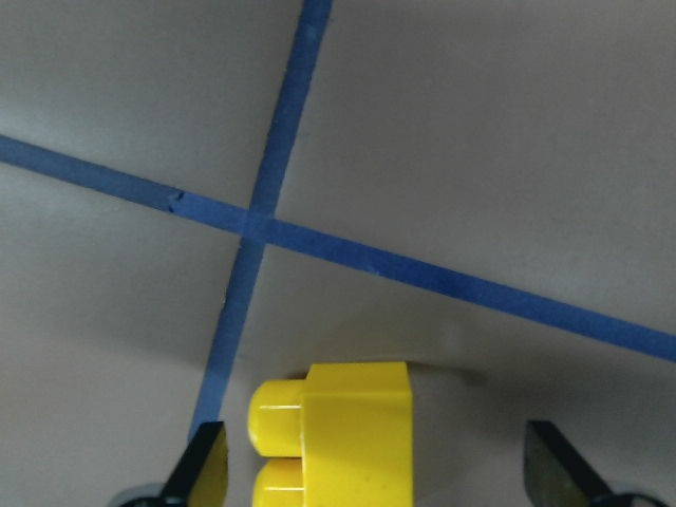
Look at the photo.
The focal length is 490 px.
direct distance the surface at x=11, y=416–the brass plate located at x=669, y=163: not found
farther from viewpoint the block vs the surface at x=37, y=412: the surface at x=37, y=412
